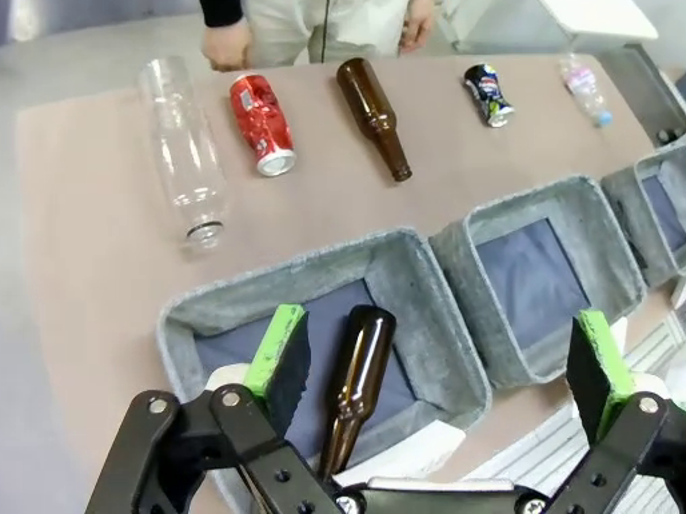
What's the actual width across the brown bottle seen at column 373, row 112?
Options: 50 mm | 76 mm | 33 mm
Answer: 50 mm
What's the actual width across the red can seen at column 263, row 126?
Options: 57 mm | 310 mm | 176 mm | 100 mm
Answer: 57 mm
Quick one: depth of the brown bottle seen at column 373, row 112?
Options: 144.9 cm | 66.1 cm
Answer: 66.1 cm
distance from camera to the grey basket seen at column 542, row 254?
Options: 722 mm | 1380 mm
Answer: 722 mm
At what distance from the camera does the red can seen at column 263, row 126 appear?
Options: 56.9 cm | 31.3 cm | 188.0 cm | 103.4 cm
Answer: 56.9 cm
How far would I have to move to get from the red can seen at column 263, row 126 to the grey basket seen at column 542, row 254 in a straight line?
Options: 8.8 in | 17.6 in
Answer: 17.6 in
